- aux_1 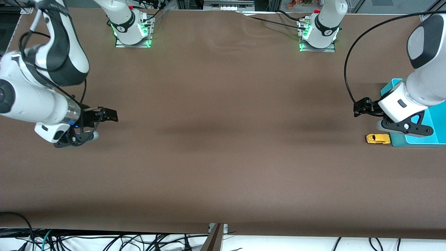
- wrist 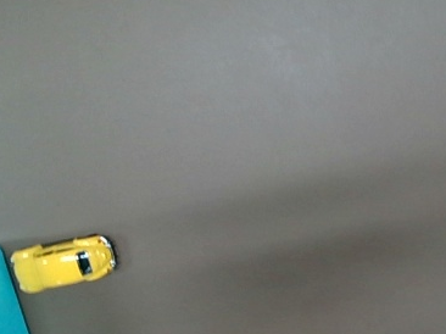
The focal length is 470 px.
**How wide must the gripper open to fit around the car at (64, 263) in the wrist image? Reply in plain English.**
The car at (64, 263) in the wrist image is roughly 4.4 cm across.

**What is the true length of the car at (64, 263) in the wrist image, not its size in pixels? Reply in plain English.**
The physical length of the car at (64, 263) in the wrist image comes to roughly 10.9 cm.

